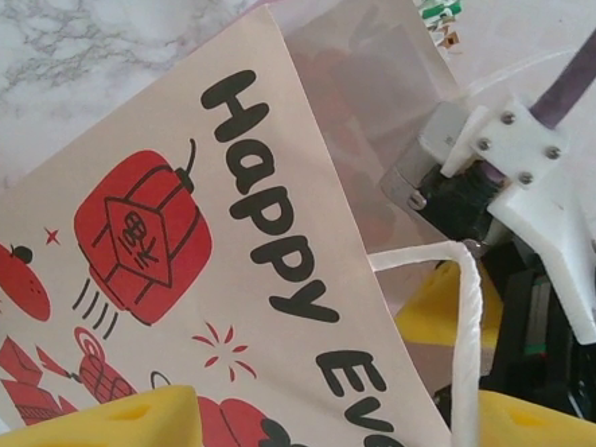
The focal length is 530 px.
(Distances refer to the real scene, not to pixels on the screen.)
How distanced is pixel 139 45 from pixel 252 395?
0.376 m

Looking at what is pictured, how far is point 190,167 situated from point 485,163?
0.280 ft

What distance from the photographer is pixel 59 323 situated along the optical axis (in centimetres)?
22.5

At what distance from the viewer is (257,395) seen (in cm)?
18.2

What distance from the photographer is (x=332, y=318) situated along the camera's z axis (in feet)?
0.506

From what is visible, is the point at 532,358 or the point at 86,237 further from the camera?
the point at 86,237

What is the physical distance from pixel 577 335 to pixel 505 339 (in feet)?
0.070

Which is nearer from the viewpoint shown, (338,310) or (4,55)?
(338,310)

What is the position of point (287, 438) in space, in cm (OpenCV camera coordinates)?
(-0.4, 7.6, 18.2)

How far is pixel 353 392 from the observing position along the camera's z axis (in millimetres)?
156

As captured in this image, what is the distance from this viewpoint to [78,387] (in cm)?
23.9

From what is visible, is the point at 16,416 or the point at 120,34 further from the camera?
the point at 120,34

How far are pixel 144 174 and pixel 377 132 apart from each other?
0.112 m

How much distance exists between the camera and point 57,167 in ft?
0.627

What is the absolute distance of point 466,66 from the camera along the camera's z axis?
63.5 centimetres

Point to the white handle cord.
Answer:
(468,376)

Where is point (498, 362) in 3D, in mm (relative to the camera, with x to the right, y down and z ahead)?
(58, 41, 148)

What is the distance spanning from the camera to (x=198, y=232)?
0.551 ft
